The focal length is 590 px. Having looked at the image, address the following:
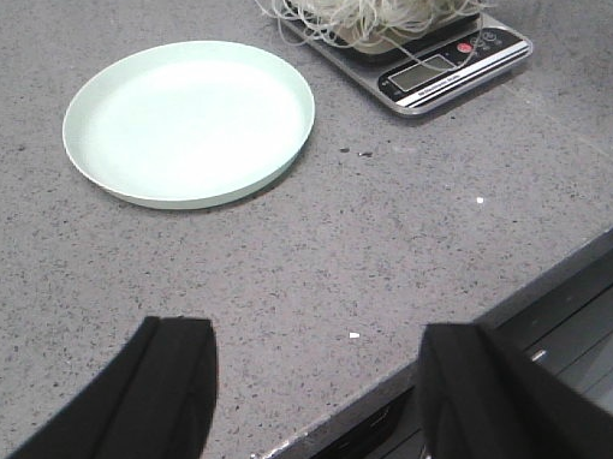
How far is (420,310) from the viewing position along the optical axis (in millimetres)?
349

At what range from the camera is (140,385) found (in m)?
0.092

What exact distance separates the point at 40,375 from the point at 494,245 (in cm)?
28.0

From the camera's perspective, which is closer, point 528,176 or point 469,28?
point 528,176

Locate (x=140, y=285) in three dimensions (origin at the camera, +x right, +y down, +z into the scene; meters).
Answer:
(-0.102, 0.034, 0.367)

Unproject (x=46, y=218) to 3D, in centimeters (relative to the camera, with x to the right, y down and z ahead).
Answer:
(-17.5, -0.8, 40.4)

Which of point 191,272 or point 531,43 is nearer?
point 191,272

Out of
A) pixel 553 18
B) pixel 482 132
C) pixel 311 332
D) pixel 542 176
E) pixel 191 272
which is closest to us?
pixel 311 332

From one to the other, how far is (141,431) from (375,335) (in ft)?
0.874

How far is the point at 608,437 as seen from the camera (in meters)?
0.074

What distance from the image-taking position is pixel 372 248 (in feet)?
1.246

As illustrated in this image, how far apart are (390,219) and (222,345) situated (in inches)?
5.47

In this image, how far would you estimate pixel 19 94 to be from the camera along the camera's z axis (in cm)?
49.4

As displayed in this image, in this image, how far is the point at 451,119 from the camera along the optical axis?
0.459 metres

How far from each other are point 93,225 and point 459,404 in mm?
351

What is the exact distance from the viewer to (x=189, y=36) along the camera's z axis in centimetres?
54.5

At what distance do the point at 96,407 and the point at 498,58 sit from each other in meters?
0.462

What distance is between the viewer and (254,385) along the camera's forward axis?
0.322 m

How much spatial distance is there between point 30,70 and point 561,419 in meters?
0.540

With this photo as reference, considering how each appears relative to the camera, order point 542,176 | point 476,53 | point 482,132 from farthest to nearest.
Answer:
point 476,53 → point 482,132 → point 542,176

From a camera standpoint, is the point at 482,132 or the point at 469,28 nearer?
the point at 482,132

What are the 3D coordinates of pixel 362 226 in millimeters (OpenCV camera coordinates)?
(37, -2, 392)

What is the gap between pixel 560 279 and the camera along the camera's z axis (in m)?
0.383
